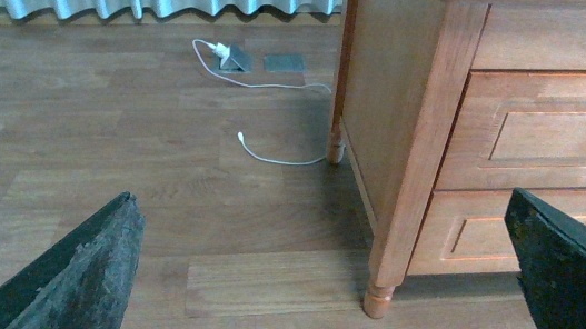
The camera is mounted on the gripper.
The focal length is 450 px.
Swinging the camera right or left: which one points it more away from the drawer at [532, 129]?
left
Which side of the drawer at [532, 129] would you tap to send it away from the middle of the picture, left or right?
left
